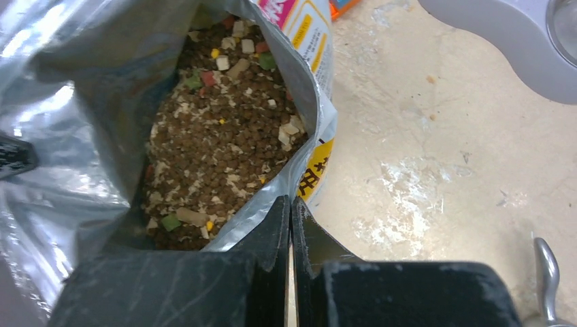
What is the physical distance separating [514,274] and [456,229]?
8.9 cm

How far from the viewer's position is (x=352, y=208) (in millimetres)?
399

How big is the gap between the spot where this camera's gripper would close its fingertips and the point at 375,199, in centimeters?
27.2

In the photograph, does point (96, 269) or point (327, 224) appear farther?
point (327, 224)

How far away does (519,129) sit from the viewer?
1.237 feet

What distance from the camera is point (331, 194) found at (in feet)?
1.322

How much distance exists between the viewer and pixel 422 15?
1.300ft

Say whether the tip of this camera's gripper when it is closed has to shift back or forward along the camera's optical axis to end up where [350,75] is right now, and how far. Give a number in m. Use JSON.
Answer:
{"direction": "forward", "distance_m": 0.257}

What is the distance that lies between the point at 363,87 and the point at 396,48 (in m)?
0.069

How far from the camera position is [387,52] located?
0.400 m

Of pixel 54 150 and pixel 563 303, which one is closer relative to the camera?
pixel 54 150

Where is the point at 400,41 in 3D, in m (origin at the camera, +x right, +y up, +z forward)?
(0.144, 0.171, 0.399)

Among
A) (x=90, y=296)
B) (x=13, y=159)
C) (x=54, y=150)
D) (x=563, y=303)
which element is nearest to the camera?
(x=90, y=296)

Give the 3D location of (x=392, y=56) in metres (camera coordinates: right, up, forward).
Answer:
(0.134, 0.151, 0.399)

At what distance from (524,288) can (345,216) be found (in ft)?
0.791

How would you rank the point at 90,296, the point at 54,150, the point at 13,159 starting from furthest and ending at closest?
the point at 54,150 > the point at 13,159 > the point at 90,296

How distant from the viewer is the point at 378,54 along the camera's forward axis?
40.2 cm

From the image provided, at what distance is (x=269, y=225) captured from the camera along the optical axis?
0.104 metres

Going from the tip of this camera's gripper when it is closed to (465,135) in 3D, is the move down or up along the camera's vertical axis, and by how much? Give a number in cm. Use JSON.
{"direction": "up", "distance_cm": 6.9}

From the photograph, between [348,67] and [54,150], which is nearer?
[54,150]

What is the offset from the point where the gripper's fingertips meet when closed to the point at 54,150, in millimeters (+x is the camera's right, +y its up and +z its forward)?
(-132, 36, 16)

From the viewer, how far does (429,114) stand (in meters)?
0.391

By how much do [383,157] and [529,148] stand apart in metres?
0.184

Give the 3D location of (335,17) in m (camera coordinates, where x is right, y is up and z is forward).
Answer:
(0.056, 0.206, 0.402)

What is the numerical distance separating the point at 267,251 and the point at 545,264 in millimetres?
388

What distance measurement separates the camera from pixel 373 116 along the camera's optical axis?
399 millimetres

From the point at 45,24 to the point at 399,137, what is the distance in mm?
365
